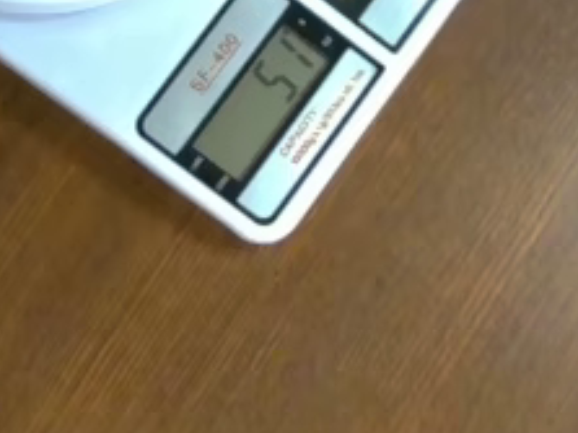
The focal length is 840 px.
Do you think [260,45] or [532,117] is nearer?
[260,45]

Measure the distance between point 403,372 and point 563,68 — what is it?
0.123m

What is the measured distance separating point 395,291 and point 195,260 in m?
0.070

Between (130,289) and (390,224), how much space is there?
0.093m

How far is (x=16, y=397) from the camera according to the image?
0.281 metres

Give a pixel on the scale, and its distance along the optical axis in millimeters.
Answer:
(289, 37), 284 millimeters

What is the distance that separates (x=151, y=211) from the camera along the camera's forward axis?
0.959 ft

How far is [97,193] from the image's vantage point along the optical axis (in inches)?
11.47

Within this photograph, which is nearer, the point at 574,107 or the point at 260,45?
the point at 260,45

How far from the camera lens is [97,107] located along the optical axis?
0.272m

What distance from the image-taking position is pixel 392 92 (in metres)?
0.304

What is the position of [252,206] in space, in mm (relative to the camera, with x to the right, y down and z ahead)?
(-13, -3, 279)

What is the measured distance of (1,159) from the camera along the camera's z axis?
0.290 meters

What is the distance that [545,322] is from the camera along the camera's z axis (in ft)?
0.985

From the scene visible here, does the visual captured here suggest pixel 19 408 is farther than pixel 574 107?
No

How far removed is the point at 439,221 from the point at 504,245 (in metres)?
0.024

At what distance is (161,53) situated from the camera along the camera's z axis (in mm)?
276

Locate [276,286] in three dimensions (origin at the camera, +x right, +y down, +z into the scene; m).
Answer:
(-0.005, 0.024, 0.293)
